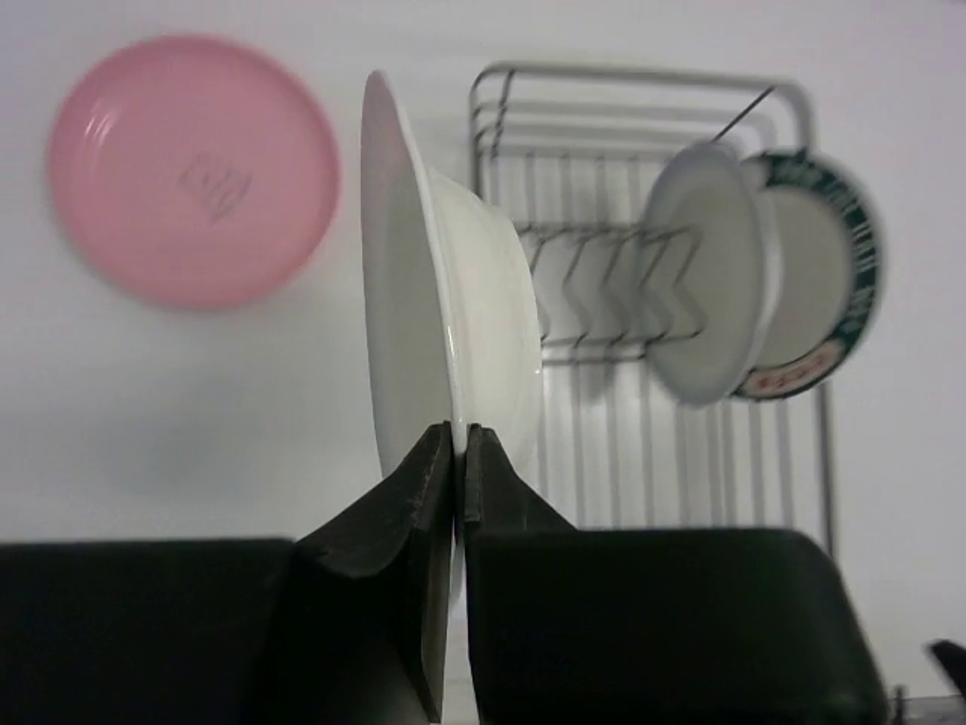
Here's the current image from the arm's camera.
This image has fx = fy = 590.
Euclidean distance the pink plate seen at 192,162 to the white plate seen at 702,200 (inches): 15
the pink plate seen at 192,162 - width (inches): 8
